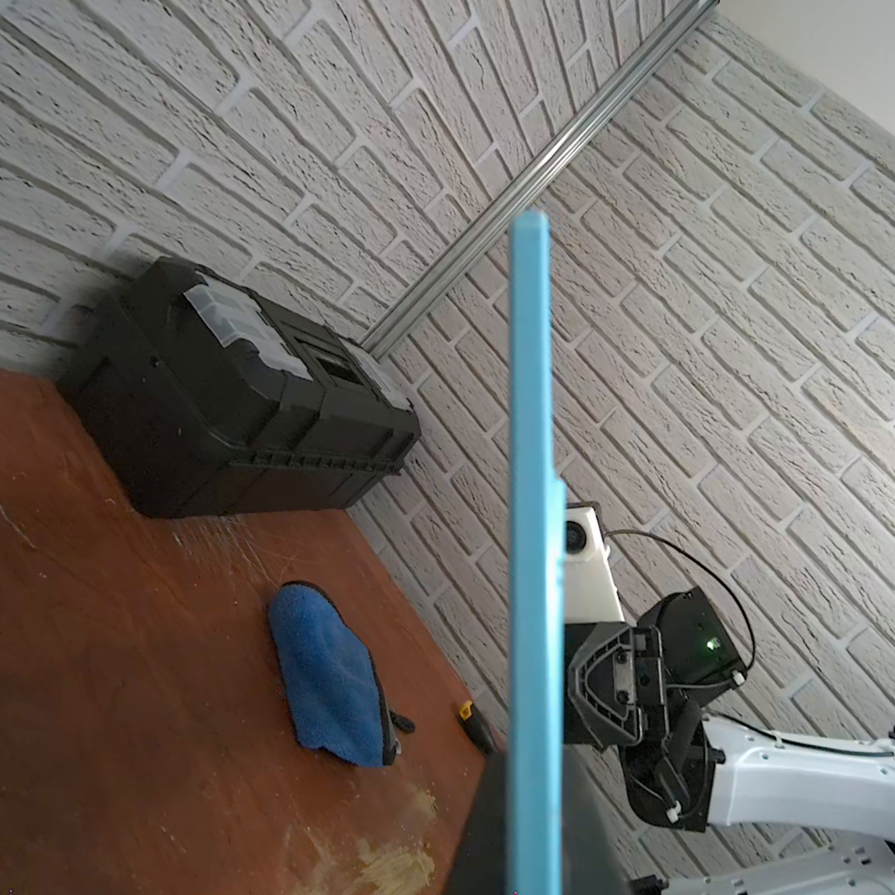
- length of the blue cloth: 6.6 inches.
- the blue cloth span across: 3.2 inches.
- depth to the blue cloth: 21.1 inches.
